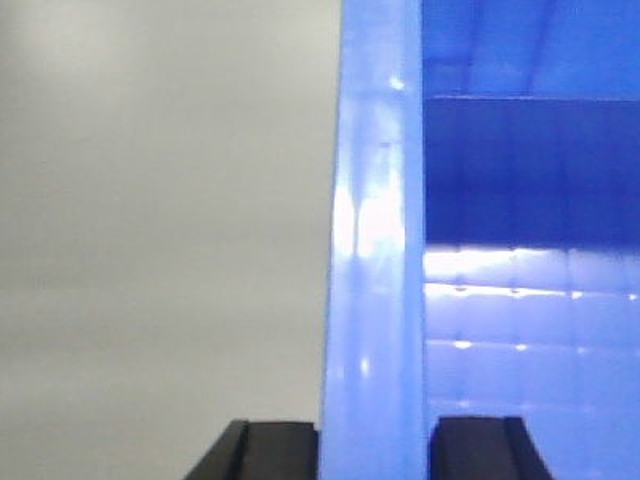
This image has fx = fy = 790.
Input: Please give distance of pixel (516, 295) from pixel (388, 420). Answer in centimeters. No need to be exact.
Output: 21cm
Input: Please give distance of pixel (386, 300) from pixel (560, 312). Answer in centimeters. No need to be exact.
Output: 20cm
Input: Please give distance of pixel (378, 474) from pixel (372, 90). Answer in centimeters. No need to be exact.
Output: 6cm
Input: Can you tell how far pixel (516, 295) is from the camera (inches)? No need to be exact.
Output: 12in
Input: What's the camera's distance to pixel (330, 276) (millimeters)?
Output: 106mm
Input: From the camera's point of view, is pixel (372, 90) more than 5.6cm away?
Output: yes
